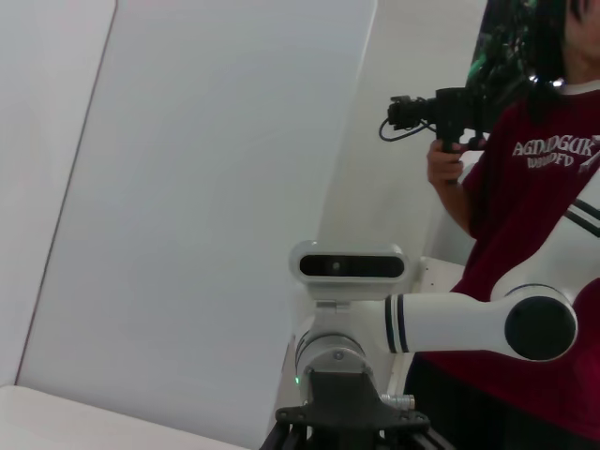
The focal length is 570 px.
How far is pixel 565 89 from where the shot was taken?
3.533 ft

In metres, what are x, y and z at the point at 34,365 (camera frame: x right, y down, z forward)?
(-0.400, 0.212, 0.889)

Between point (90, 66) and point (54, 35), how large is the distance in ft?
0.356

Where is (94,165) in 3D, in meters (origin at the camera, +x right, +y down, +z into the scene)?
(-0.303, -0.095, 0.873)

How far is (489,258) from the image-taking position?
1.092 meters

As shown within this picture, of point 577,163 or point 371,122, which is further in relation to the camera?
point 371,122

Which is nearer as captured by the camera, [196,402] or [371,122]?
[196,402]

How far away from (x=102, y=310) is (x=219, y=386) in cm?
21.5

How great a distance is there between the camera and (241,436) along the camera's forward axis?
885mm

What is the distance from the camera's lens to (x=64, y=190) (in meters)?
0.865

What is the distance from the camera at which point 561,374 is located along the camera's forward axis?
0.945m

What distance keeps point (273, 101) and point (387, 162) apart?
1127mm

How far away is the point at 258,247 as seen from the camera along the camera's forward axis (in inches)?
35.14

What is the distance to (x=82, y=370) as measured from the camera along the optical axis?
2.908 ft

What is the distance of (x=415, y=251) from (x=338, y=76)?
114.2 cm

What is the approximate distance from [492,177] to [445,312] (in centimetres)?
71.0

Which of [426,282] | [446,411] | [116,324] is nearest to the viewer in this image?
[116,324]

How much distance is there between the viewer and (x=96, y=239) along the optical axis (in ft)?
2.878

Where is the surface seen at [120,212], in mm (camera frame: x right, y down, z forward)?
(-266, -23, 879)

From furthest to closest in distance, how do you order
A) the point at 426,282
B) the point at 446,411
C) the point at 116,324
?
the point at 426,282
the point at 446,411
the point at 116,324

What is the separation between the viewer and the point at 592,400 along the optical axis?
927mm

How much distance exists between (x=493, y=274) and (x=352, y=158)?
3.162ft

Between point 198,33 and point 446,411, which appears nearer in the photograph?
point 198,33
